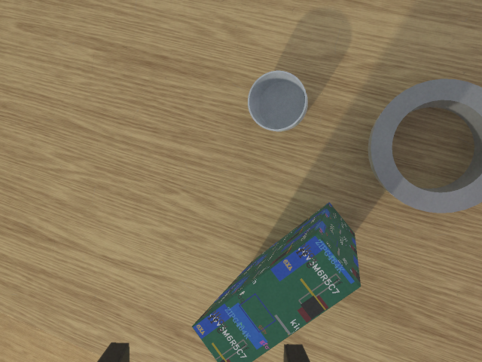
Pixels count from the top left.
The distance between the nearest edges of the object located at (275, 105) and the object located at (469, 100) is 62 mm.
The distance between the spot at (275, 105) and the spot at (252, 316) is 226 mm.
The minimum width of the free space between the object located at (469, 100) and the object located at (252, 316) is 49 mm.
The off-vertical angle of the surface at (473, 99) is 90°.
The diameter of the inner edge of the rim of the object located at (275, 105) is 52 mm.
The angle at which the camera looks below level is 75°.
